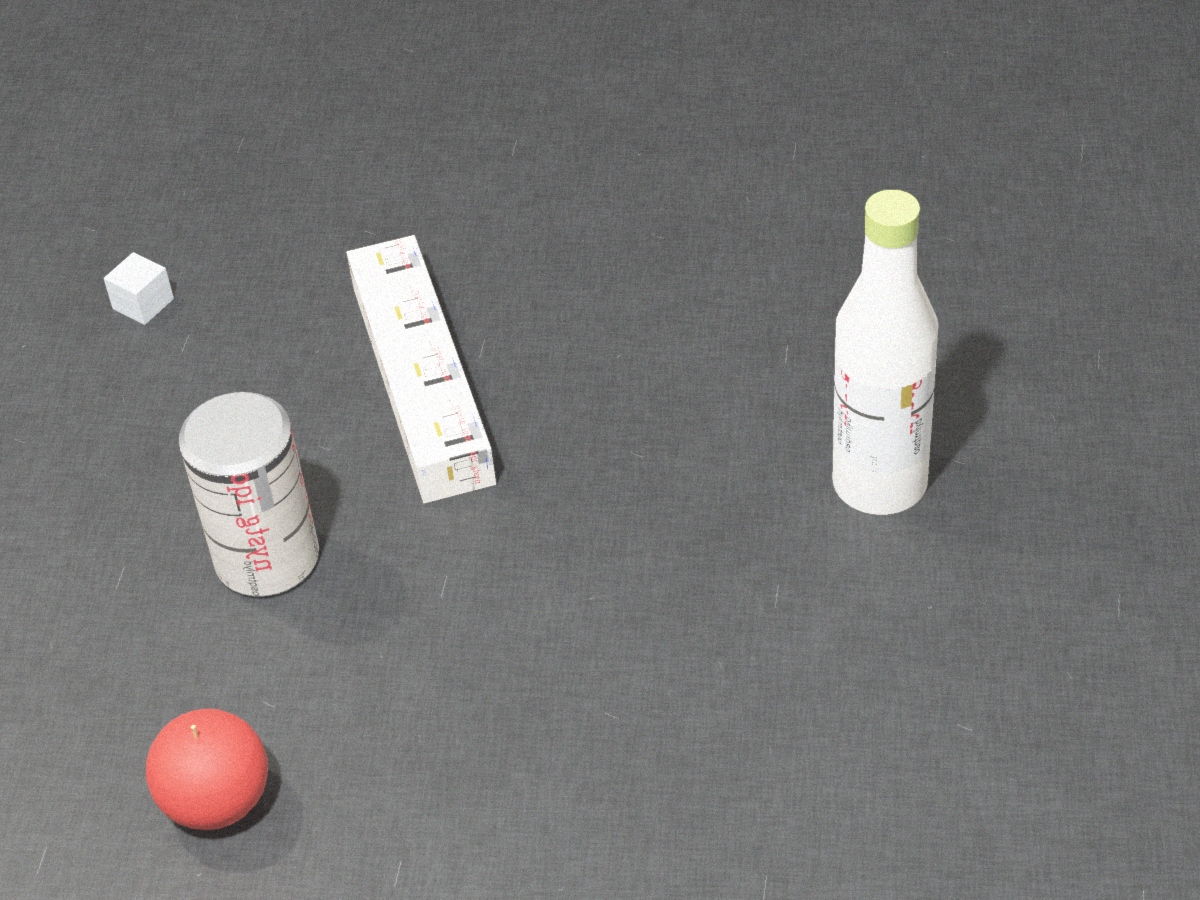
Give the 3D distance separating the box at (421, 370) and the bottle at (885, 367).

0.32 metres

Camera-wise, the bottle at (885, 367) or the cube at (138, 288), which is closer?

the bottle

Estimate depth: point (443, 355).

1.53 metres

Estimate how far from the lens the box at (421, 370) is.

1.52 metres

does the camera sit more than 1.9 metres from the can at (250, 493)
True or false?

false

